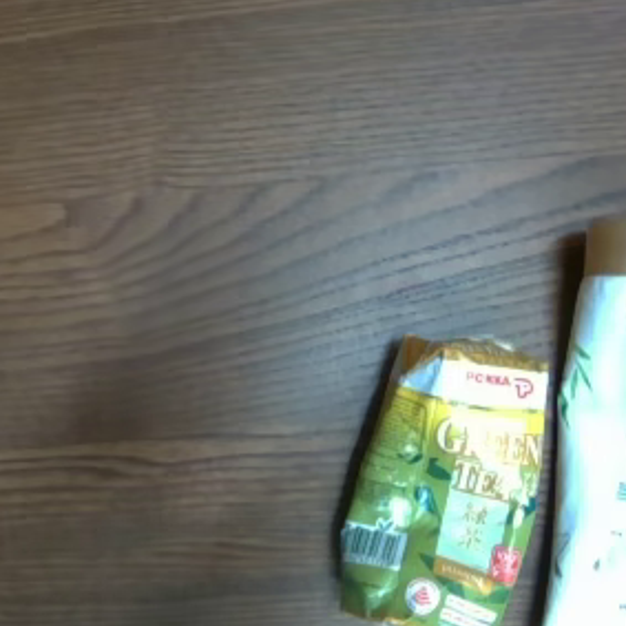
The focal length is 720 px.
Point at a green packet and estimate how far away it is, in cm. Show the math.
Location: (439, 527)
Opposite edges: (364, 463), (531, 514)
Apparent size = sqrt((531 - 364)^2 + (514 - 463)^2) = 175 px
Real size: about 7.3 cm
Depth = focal length * real size / apparent size = 720 * 7.3 / 175 = 30.0 cm
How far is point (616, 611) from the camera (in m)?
0.32
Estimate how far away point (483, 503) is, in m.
0.31
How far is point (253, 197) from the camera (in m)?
0.36
